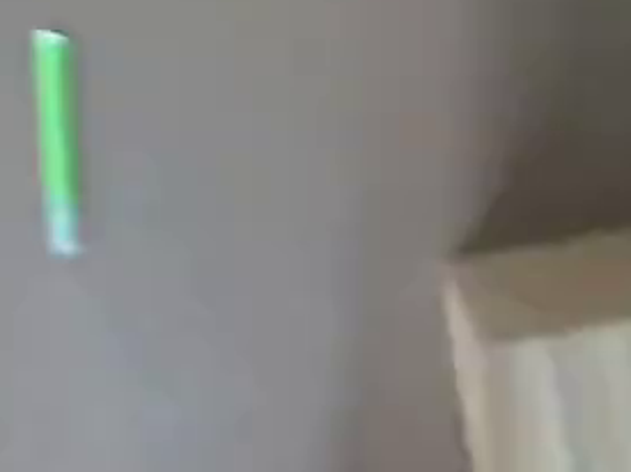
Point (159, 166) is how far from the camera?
21.4 in or so.
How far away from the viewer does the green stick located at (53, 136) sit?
It's about 21.5 in away.
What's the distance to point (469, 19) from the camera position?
Its depth is about 20.6 in.
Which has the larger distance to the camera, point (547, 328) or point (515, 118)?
The farther one is point (515, 118).
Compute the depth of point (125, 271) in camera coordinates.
The depth is 21.8 in.
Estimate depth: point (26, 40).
Roughly 21.2 in.
